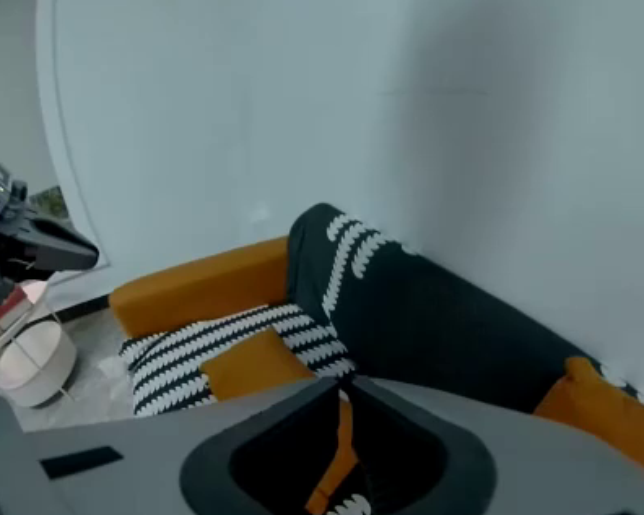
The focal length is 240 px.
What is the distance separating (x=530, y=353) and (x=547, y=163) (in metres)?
0.241

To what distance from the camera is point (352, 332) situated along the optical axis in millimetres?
535

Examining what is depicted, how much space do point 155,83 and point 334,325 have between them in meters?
1.269

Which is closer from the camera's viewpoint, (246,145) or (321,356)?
(321,356)

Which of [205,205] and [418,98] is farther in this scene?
[205,205]

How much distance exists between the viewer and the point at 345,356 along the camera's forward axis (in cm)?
57.5

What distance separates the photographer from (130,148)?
953mm

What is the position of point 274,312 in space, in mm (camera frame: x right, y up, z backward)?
(-144, -165, -722)

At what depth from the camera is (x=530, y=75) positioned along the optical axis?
187 millimetres

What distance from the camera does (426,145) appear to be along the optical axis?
356 millimetres

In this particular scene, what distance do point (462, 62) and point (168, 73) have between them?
1.222 metres

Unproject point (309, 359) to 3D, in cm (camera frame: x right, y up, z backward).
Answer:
(-3.2, -24.8, -57.2)

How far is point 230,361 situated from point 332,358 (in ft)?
0.798

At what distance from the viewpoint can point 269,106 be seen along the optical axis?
2.670ft

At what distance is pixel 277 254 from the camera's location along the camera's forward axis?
0.726 metres

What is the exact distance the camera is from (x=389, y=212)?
48.0 cm

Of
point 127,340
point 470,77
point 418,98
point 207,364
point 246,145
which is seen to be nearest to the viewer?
point 470,77

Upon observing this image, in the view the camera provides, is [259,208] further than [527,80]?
Yes

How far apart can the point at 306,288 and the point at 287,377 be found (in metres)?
0.305

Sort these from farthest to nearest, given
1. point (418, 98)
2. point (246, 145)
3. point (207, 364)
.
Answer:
point (246, 145) → point (207, 364) → point (418, 98)

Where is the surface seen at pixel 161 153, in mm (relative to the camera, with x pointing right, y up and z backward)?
(-772, 492, -1024)

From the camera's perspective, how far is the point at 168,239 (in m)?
1.222

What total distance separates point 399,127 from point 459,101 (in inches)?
4.86
